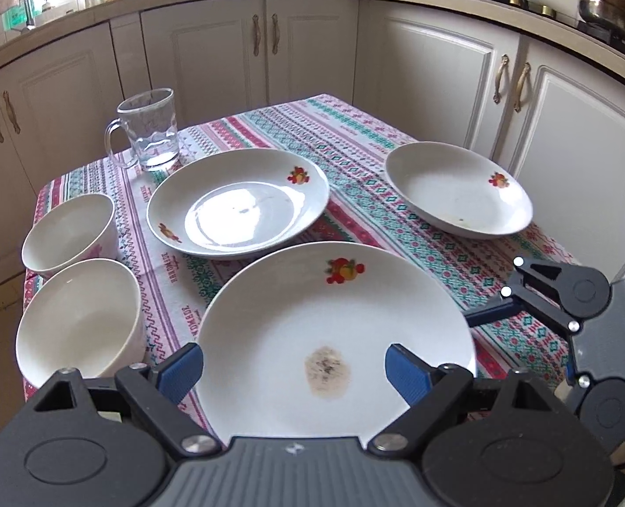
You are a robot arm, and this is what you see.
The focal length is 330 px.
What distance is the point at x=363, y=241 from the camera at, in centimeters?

30.7

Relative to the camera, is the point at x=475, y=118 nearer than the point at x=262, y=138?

nope

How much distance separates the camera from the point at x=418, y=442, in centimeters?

6.0

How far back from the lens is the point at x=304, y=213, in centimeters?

31.5

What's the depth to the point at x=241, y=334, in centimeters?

21.7

